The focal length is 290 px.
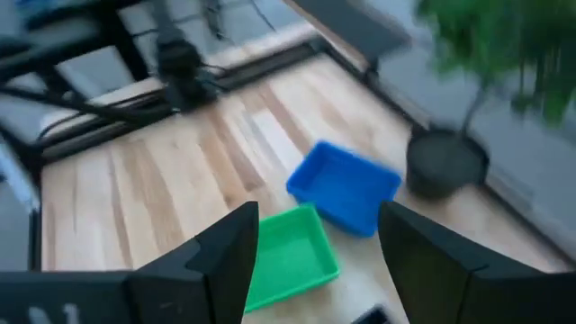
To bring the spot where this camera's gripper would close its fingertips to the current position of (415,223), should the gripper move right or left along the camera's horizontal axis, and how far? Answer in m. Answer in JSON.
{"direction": "right", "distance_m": 0.025}

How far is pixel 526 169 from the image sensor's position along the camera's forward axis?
0.520m

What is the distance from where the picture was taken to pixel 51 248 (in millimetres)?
531

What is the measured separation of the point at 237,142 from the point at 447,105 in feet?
1.530

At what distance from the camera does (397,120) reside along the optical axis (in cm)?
63.2

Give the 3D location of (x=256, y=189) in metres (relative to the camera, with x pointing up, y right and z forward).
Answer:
(-0.050, -0.065, 0.562)

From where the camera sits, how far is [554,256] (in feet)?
1.402

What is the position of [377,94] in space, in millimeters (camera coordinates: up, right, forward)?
(162, 205, 680)

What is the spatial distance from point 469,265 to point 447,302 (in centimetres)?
1.2

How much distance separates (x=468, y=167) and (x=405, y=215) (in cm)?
42.1

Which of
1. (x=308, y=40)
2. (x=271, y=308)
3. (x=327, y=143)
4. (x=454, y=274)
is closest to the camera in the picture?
(x=454, y=274)

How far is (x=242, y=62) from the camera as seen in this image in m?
0.792

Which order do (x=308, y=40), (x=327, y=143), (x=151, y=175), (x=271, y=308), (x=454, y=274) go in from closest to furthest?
(x=454, y=274), (x=271, y=308), (x=327, y=143), (x=151, y=175), (x=308, y=40)

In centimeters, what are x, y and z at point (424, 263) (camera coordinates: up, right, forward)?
(-2.6, 3.5, 7.5)

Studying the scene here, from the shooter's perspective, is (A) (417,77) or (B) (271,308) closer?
(B) (271,308)

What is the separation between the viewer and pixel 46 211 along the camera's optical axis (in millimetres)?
585

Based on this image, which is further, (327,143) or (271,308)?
(327,143)

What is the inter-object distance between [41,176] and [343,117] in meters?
0.689

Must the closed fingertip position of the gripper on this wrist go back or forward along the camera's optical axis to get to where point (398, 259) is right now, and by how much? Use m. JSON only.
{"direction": "back", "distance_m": 0.021}

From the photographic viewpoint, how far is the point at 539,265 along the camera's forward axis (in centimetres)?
42.4

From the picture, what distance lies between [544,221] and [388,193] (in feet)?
0.800

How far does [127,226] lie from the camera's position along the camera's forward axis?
543 mm

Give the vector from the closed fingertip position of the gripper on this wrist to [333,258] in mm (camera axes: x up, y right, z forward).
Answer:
(-116, 51, 301)

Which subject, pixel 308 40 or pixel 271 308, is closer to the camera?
pixel 271 308

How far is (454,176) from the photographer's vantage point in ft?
1.417

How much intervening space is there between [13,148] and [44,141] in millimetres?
93

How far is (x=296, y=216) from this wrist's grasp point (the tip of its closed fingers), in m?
0.349
